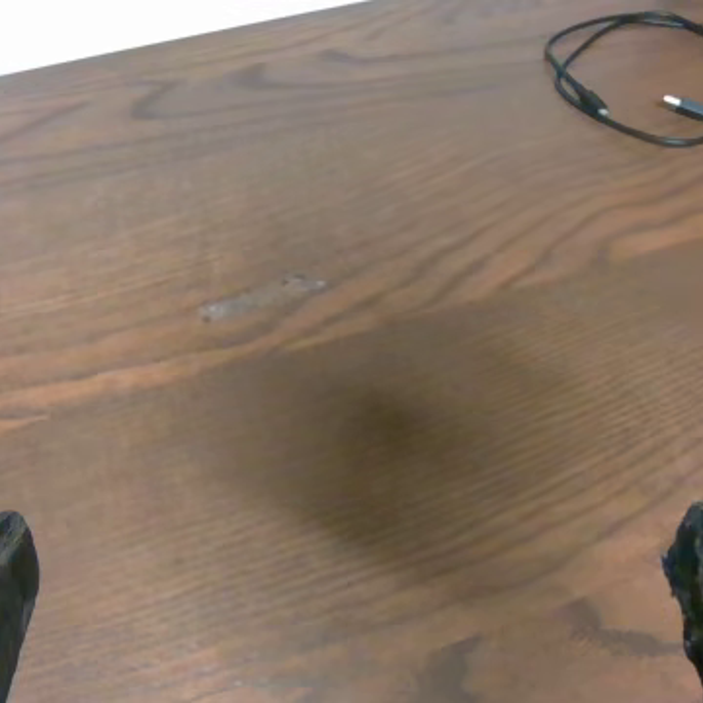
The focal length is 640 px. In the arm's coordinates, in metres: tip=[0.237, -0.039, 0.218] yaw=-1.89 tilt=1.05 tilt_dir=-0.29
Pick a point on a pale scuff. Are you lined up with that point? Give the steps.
Pale scuff: at (264, 295)
Where the gripper would land if lowered vertically: below the image
Offset right in the image ≈ -0.061 m
Offset up in the image ≈ 0.237 m
Image right, in the arm's axes = (cos(yaw), sin(yaw)) = (cos(-1.89), sin(-1.89)) = (-0.314, -0.949)
Image up, in the arm's axes = (-sin(yaw), cos(yaw)) = (0.949, -0.314)
Move = offset right × image right + offset up × image up = -0.061 × (-0.314, -0.949) + 0.237 × (0.949, -0.314) = (0.244, -0.017) m
Goal = tip + move = (0.237, -0.039) + (0.244, -0.017) = (0.481, -0.056) m
Length of the move = √(0.244² + (-0.017)²) = 0.245 m
Lined up (within 0.02 m)? 0.245 ≥ 0.02, so no
